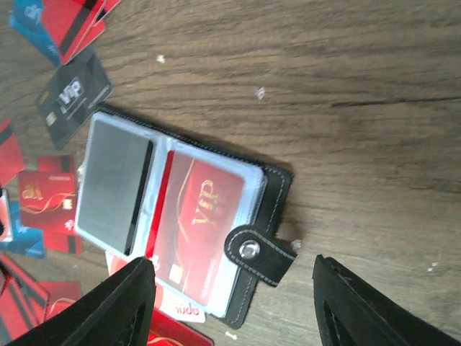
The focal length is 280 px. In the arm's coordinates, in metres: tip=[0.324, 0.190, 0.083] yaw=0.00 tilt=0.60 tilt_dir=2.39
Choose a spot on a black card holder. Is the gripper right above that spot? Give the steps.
Black card holder: pixel (263, 257)
Where the gripper would land: (288, 230)
Offset right in the image ≈ -0.008 m
Offset up in the image ≈ -0.011 m
Image right, in the arm's axes = (cos(yaw), sin(yaw)) = (cos(0.00), sin(0.00)) = (1.000, 0.000)
Image up, in the arm's axes = (-sin(yaw), cos(yaw)) = (0.000, 1.000)
Move = offset right × image right + offset up × image up = -0.008 × (1.000, 0.000) + (-0.011) × (0.000, 1.000) = (-0.008, -0.011) m
Goal = tip + move = (0.324, 0.190) + (-0.008, -0.011) = (0.316, 0.179) m
Distance to move = √((-0.008)² + (-0.011)²) = 0.014 m
Lined up (within 0.02 m)? 0.014 < 0.02, so yes
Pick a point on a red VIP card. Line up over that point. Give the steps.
Red VIP card: pixel (11, 161)
Where the gripper would land: (288, 230)
Offset right in the image ≈ -0.276 m
Offset up in the image ≈ 0.037 m
Image right, in the arm's axes = (cos(yaw), sin(yaw)) = (cos(0.00), sin(0.00)) = (1.000, 0.000)
Image up, in the arm's axes = (-sin(yaw), cos(yaw)) = (0.000, 1.000)
Move = offset right × image right + offset up × image up = -0.276 × (1.000, 0.000) + 0.037 × (0.000, 1.000) = (-0.276, 0.037) m
Goal = tip + move = (0.324, 0.190) + (-0.276, 0.037) = (0.048, 0.227) m
Distance to move = √((-0.276)² + 0.037²) = 0.278 m
Already lined up (within 0.02 m)? 0.278 ≥ 0.02, so no
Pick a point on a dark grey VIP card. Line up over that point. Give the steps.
Dark grey VIP card: pixel (81, 86)
Where the gripper would land: (288, 230)
Offset right in the image ≈ -0.166 m
Offset up in the image ≈ 0.098 m
Image right, in the arm's axes = (cos(yaw), sin(yaw)) = (cos(0.00), sin(0.00)) = (1.000, 0.000)
Image up, in the arm's axes = (-sin(yaw), cos(yaw)) = (0.000, 1.000)
Move = offset right × image right + offset up × image up = -0.166 × (1.000, 0.000) + 0.098 × (0.000, 1.000) = (-0.166, 0.098) m
Goal = tip + move = (0.324, 0.190) + (-0.166, 0.098) = (0.158, 0.288) m
Distance to move = √((-0.166)² + 0.098²) = 0.193 m
Already lined up (within 0.02 m)? 0.193 ≥ 0.02, so no
